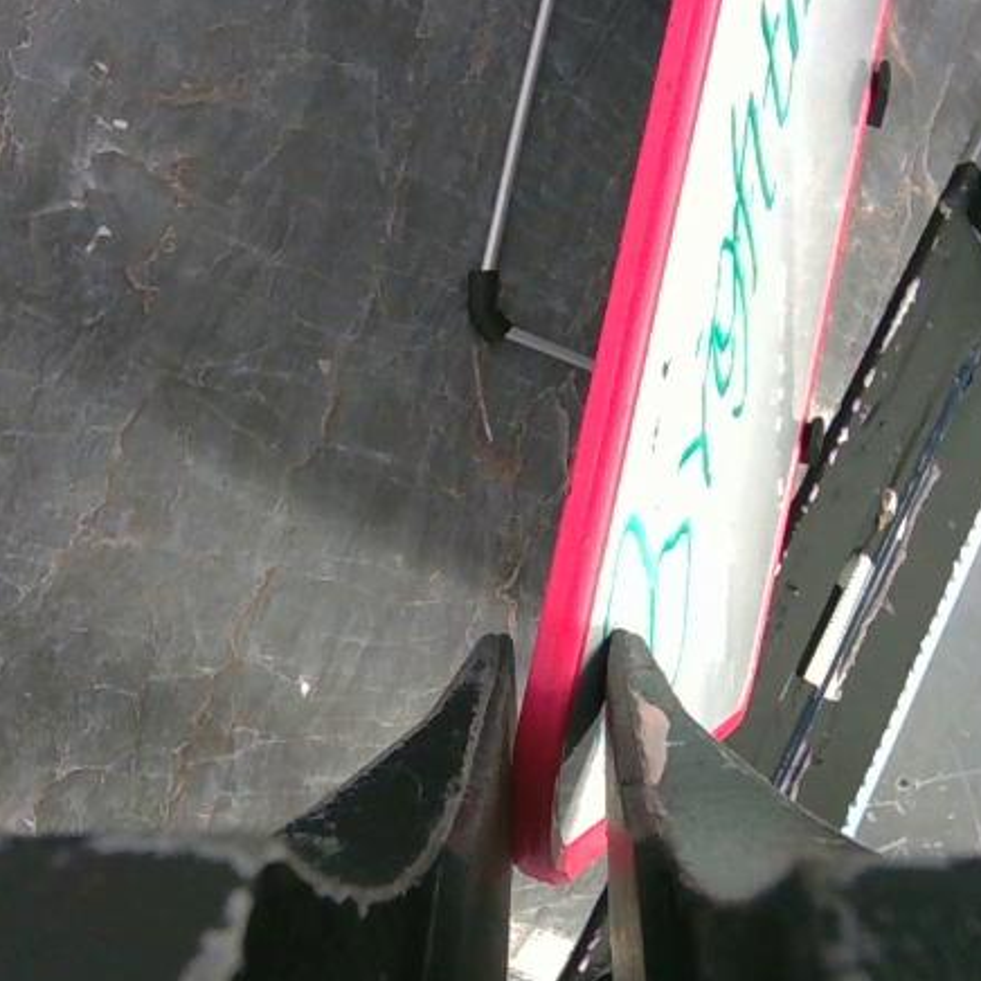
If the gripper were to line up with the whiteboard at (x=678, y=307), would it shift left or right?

right

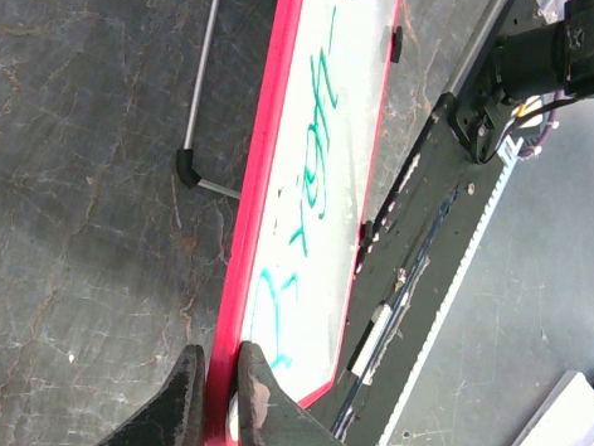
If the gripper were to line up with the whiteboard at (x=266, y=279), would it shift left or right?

right

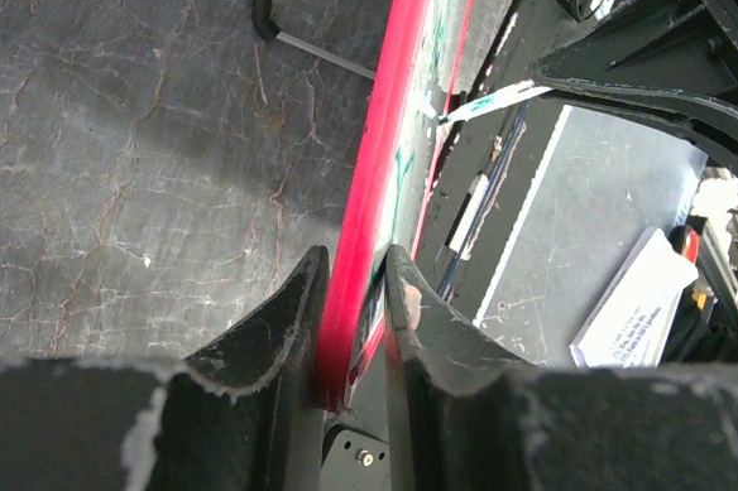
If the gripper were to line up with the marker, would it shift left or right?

right

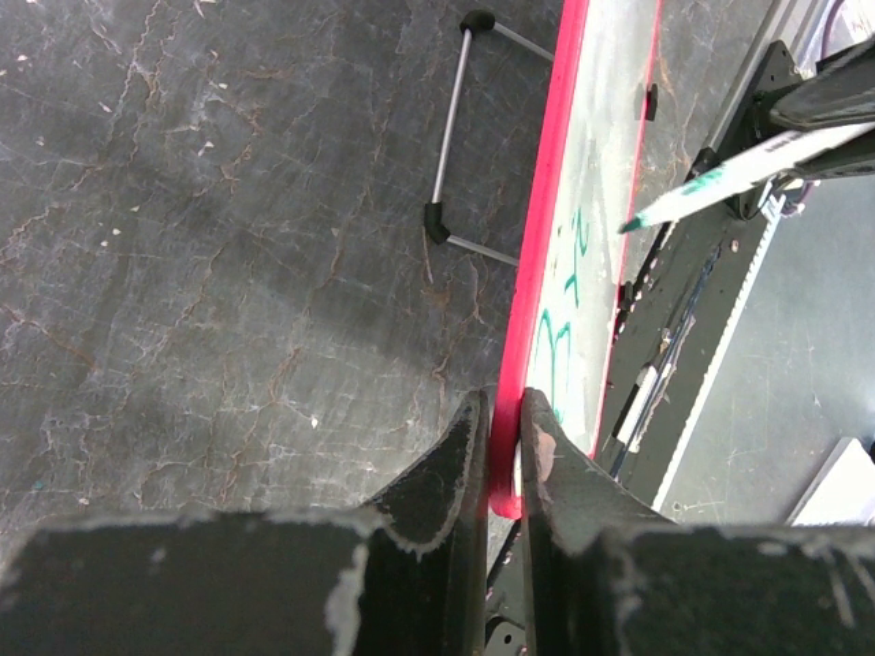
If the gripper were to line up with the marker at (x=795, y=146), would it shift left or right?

right

